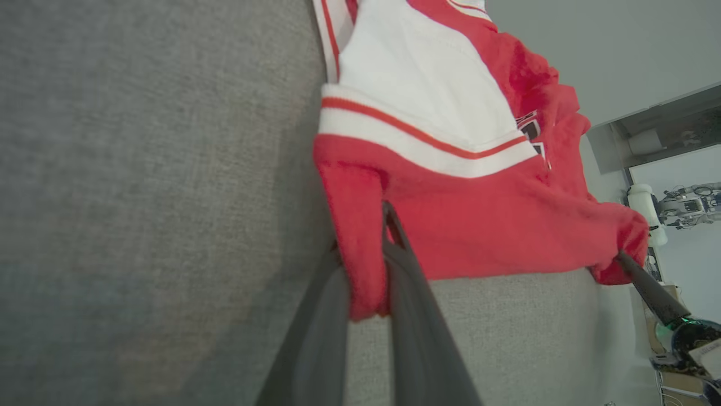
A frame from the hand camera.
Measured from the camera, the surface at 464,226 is 13.8 centimeters away.
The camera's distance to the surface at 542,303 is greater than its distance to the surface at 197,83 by 12.0 centimeters.
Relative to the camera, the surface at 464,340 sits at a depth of 14.6 centimeters.
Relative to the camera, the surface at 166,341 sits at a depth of 7.2 centimeters.
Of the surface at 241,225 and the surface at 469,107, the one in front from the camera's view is the surface at 241,225.
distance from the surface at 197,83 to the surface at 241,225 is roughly 4.8 centimeters
